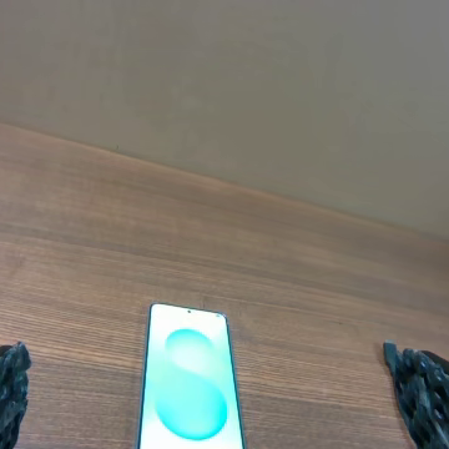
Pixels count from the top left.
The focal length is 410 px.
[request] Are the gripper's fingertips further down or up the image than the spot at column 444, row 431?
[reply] Up.
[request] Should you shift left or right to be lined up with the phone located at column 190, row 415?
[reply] Left.
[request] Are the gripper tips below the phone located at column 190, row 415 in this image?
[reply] No.
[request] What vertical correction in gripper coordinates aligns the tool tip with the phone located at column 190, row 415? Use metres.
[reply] Down 0.158 meters.
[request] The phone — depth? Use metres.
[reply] 0.267 meters.
